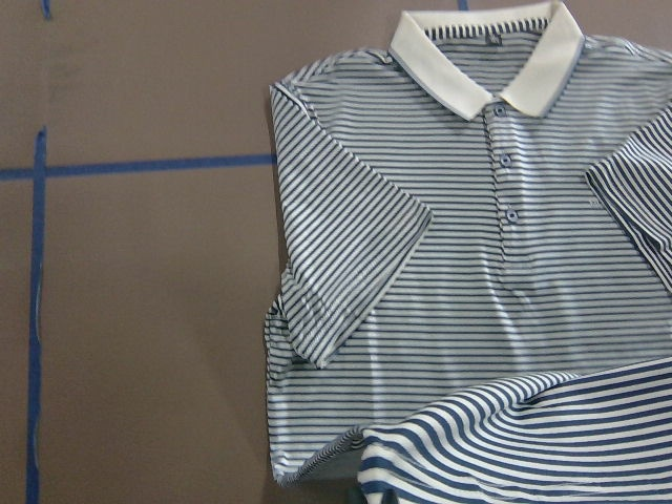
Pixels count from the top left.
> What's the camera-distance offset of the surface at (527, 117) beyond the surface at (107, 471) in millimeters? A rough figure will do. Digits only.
83
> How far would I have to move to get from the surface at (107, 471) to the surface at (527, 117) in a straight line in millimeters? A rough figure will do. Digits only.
474
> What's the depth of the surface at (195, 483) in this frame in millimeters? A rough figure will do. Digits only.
381
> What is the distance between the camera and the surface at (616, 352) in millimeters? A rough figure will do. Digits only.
419
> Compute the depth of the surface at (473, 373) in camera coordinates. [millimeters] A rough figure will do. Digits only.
408
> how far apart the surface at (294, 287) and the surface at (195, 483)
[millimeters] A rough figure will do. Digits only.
171
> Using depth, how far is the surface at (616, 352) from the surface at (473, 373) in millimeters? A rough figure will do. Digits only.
128
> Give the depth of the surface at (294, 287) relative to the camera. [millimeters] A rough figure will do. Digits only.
411
